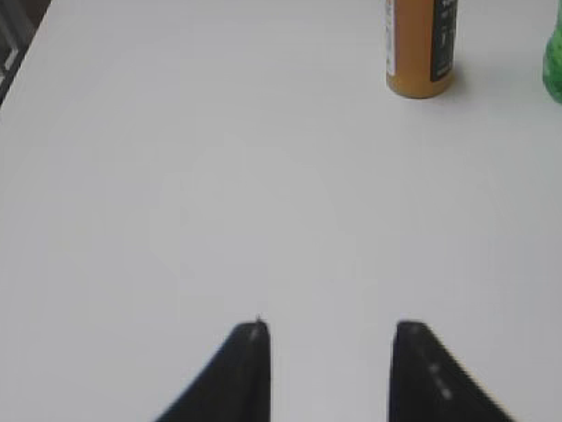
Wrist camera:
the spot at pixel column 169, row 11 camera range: 0.592m
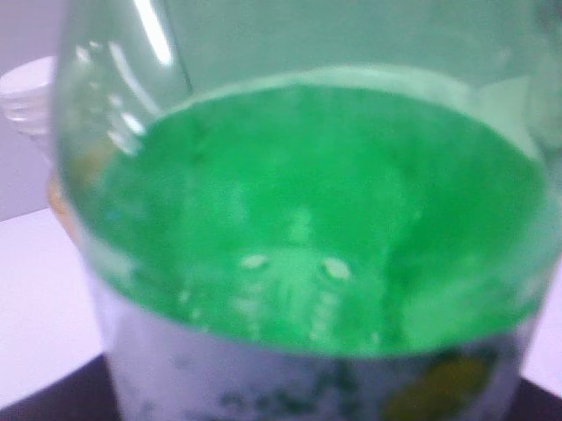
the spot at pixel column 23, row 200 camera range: 0.377m
